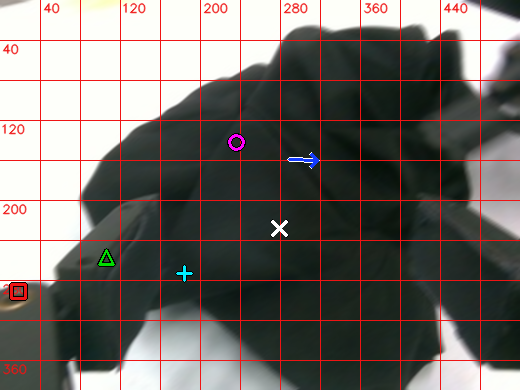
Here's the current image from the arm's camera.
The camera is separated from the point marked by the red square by 0.062m.
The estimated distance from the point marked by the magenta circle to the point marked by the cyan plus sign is 0.072m.
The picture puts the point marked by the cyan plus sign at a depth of 0.144m.
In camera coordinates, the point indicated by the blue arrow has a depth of 0.182m.
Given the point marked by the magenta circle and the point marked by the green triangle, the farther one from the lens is the point marked by the magenta circle.
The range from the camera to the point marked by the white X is 0.161m.
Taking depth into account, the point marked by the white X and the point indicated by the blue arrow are 0.045m apart.
